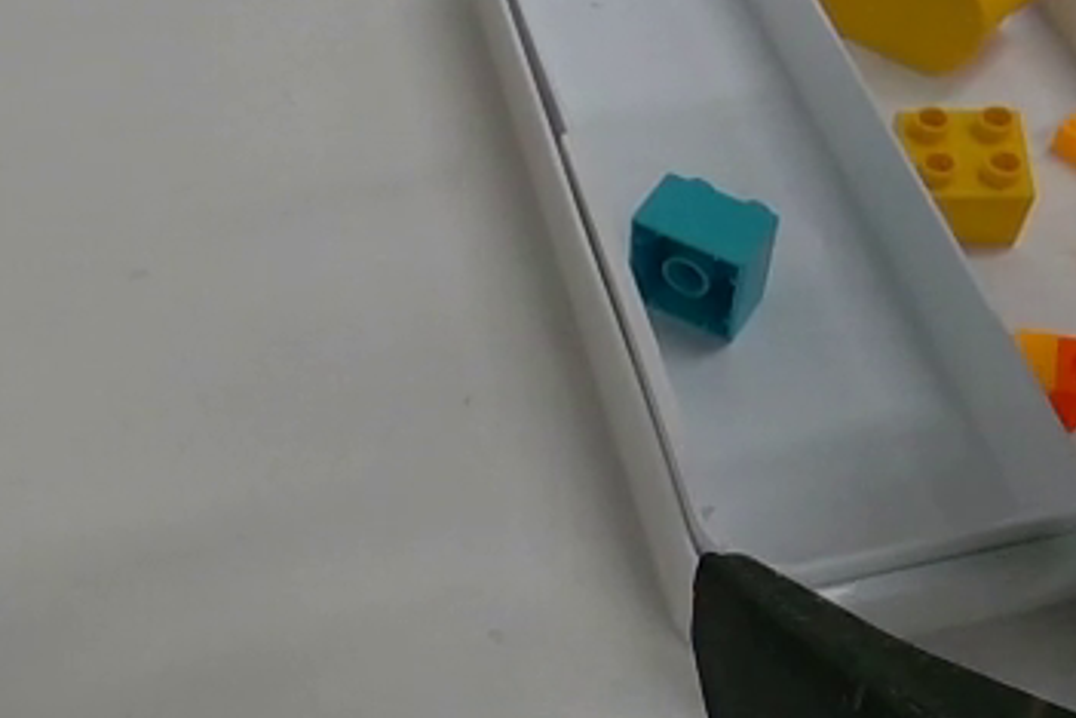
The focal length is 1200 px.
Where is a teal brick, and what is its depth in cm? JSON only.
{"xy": [703, 256], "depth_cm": 29.5}
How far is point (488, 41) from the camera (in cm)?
39.5
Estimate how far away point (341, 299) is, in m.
0.352
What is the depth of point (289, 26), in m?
0.414
